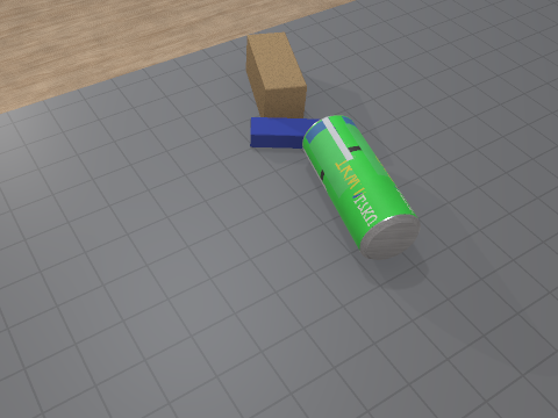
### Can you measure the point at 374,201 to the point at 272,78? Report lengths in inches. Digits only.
7.1

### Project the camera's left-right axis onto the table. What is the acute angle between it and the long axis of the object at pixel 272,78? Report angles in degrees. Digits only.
77

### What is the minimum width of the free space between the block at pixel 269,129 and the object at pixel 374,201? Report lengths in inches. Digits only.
0.3

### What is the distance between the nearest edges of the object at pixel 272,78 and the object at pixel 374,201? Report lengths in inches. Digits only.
2.0

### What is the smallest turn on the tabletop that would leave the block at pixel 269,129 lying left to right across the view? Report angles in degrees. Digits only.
1

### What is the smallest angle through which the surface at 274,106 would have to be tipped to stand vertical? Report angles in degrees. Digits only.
0

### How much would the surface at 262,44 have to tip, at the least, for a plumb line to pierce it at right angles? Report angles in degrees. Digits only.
0

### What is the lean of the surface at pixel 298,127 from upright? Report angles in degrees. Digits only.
90

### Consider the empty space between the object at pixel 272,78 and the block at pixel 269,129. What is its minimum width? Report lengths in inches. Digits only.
0.2

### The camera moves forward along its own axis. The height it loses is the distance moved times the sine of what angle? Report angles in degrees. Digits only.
48

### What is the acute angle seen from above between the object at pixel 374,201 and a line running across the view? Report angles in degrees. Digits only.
70

